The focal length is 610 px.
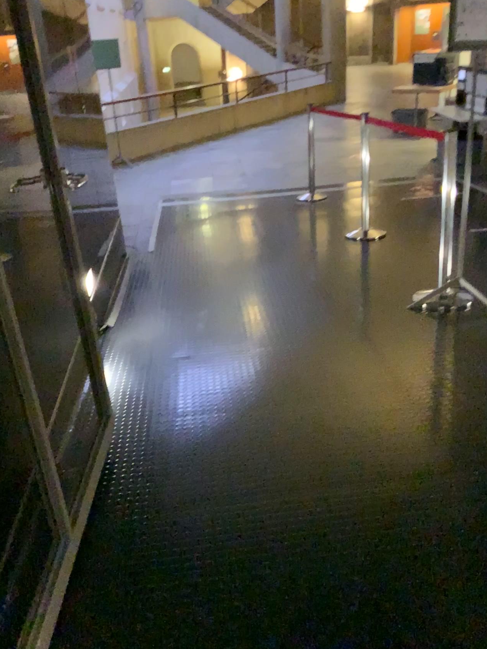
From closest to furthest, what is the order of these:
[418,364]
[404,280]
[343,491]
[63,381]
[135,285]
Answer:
[63,381] < [343,491] < [418,364] < [404,280] < [135,285]

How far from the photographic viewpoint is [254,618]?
1.69 meters

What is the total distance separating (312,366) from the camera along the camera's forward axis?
3041 mm

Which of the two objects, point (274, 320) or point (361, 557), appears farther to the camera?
point (274, 320)

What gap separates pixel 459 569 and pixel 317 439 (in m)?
0.79

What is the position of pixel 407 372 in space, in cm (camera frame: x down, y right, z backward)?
(23, 78, -290)

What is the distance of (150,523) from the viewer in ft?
6.81

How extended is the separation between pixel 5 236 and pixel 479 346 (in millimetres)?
2381

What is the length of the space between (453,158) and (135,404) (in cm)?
223

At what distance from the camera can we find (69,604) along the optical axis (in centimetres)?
177

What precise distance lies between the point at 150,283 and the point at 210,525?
2475mm

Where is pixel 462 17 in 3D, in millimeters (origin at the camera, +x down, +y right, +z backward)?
(-1531, 1089, -3011)

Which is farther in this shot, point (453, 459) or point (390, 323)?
point (390, 323)

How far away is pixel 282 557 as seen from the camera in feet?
6.21

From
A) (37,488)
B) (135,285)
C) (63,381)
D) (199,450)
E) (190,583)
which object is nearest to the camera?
(37,488)

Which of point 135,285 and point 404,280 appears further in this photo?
point 135,285

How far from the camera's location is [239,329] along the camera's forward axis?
3.52 meters

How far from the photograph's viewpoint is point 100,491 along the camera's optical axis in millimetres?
2259

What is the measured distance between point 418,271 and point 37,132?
110 inches

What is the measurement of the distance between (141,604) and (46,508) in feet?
1.27

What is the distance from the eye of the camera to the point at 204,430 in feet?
8.48

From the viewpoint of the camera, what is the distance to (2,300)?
1531 millimetres

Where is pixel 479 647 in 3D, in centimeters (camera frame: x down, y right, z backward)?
(82, 60, -156)
